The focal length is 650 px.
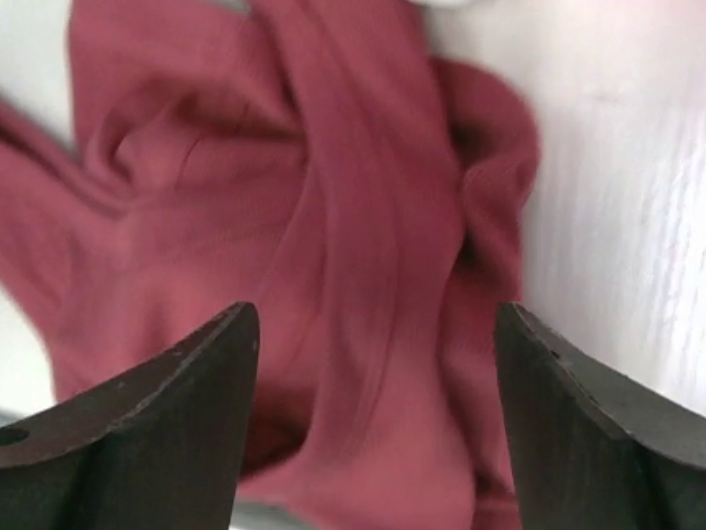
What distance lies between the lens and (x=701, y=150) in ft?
0.684

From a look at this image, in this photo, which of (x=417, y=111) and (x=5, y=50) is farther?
(x=5, y=50)

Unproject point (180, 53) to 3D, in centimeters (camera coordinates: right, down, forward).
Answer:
(-6.2, -7.6, 23.0)

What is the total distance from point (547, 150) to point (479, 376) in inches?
3.47

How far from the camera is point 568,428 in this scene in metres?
0.091

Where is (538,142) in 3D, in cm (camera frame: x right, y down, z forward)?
(6.2, -4.1, 20.9)

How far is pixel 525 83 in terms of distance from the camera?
22.3cm

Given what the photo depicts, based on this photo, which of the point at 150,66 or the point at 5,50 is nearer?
the point at 150,66

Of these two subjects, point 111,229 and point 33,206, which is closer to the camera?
point 111,229

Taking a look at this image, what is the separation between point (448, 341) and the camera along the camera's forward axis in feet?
0.616

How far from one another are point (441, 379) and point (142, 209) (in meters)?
0.122

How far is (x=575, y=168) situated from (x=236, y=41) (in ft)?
0.416

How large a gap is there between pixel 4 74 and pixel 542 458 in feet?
0.955

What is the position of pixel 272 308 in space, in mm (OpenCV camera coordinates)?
(-24, 13, 194)

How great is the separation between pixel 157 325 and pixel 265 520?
12.0 cm

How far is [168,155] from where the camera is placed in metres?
0.237

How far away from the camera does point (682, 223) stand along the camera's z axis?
0.215 m

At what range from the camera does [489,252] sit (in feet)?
0.660

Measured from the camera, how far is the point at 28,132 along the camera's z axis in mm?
285

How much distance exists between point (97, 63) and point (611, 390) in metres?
0.232

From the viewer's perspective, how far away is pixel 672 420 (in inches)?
3.20

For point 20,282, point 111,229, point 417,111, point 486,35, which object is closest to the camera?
point 417,111

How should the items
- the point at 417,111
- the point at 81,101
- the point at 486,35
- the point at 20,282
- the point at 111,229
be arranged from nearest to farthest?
1. the point at 417,111
2. the point at 486,35
3. the point at 111,229
4. the point at 81,101
5. the point at 20,282
